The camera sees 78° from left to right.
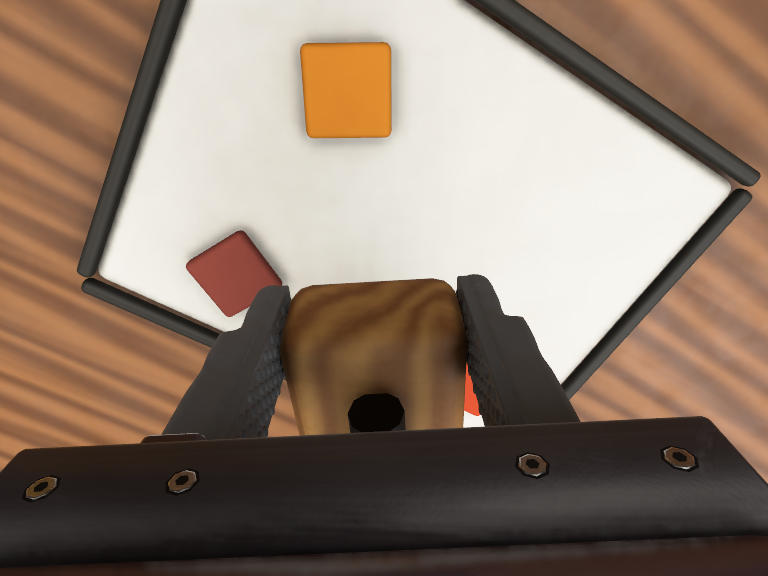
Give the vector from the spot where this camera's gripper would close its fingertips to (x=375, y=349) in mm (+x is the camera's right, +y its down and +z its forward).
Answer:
(1, 11, -32)

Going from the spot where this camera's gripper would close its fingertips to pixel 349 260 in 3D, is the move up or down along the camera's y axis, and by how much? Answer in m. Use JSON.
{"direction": "up", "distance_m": 0.020}

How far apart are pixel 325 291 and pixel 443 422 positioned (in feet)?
0.179

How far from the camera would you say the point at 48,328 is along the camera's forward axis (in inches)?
10.83

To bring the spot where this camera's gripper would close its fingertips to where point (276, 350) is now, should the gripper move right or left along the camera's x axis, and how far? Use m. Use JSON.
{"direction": "left", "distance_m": 0.027}

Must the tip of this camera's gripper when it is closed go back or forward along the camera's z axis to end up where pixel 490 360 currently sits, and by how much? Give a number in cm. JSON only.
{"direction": "back", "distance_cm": 5.0}

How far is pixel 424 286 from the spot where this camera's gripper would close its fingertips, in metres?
0.023

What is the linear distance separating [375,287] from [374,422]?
42mm

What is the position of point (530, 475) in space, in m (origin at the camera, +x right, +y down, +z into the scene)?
(0.020, 0.026, 0.066)

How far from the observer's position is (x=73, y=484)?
0.070 metres

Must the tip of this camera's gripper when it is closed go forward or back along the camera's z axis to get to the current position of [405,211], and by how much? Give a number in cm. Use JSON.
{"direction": "forward", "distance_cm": 7.0}

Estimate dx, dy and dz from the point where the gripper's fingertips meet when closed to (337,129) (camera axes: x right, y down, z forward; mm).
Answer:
(-17, -76, 46)

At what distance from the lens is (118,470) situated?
7.2 centimetres

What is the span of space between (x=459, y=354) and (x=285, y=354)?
0.160 ft

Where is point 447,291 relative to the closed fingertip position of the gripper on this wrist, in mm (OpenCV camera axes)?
(23, -5, -16)

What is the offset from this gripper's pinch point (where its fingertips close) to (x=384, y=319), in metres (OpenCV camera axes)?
(0.003, 0.003, -0.028)

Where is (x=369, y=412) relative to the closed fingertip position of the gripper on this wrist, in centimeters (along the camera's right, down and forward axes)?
(-0.1, 2.9, -3.0)

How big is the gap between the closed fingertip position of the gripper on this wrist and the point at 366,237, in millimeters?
82

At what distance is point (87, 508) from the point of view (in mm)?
66

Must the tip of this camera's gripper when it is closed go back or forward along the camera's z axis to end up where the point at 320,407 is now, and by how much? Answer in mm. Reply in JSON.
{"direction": "back", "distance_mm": 21}
